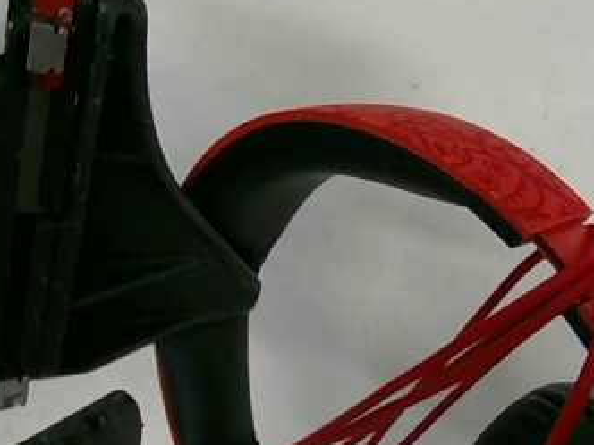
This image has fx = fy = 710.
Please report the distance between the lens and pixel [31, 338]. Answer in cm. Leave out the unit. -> 16.3
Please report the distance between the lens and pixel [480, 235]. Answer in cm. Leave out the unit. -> 33.9
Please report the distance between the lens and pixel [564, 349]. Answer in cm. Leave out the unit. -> 31.1
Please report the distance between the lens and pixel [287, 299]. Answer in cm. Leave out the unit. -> 38.0
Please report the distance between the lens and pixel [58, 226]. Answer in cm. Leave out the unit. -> 15.7
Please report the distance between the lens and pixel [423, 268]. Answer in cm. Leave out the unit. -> 34.8
